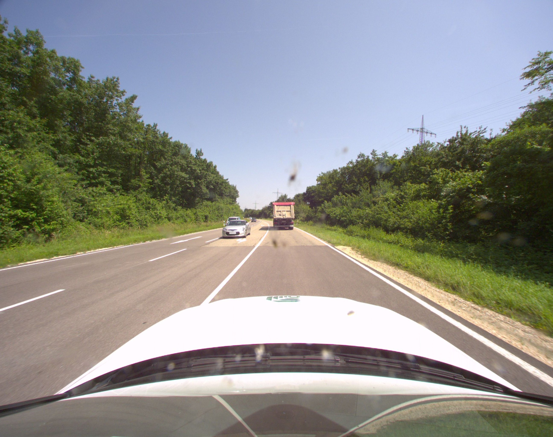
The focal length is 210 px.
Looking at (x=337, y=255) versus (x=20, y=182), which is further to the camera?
(x=20, y=182)

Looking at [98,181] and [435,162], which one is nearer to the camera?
[435,162]

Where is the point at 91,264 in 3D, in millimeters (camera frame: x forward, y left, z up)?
(7069, 6449, -1600)

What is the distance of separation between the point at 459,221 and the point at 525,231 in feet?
13.2

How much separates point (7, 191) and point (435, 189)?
85.6ft

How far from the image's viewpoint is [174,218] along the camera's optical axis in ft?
97.0

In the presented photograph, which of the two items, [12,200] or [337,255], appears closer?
[337,255]

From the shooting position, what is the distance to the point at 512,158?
8.30 meters

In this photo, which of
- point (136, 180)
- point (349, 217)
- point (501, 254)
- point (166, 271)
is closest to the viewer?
point (166, 271)

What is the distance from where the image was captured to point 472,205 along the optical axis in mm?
12210

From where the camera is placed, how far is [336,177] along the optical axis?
41.7 m

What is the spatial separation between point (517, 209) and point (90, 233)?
25.3 m

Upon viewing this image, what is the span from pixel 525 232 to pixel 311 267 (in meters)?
9.02

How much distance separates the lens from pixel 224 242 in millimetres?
13052

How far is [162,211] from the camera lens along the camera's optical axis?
24.3 m

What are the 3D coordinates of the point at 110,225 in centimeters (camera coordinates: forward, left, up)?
(1693, 1388, -66)

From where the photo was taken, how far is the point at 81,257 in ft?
28.3

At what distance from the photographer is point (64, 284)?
5008mm

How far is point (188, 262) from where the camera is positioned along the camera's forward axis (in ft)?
23.8

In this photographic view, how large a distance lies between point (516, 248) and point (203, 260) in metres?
12.5

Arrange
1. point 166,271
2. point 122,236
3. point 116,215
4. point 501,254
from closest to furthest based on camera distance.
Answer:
point 166,271 < point 501,254 < point 122,236 < point 116,215

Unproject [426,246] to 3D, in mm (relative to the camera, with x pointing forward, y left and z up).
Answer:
(9258, -6524, -1296)

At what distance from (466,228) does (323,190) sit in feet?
117
